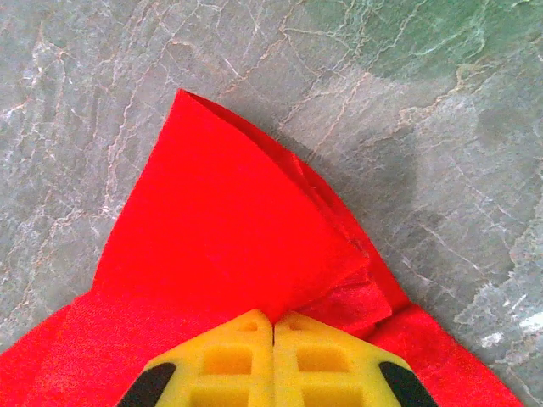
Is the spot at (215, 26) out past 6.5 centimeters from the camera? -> yes
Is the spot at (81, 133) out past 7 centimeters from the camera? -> yes
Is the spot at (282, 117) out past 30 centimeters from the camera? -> no
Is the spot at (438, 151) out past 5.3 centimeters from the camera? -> yes
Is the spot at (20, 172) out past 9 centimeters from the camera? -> yes
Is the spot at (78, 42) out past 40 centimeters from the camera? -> no
